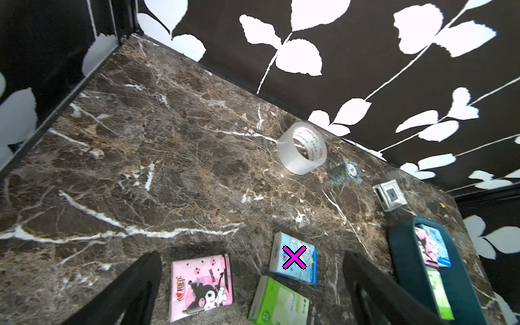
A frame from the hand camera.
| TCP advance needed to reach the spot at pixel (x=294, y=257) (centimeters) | 12.2 |
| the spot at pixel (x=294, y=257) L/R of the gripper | right |
